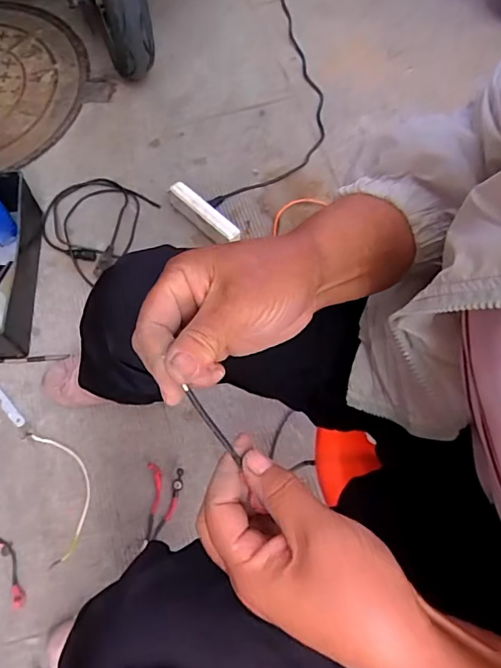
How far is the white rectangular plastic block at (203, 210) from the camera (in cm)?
98.6
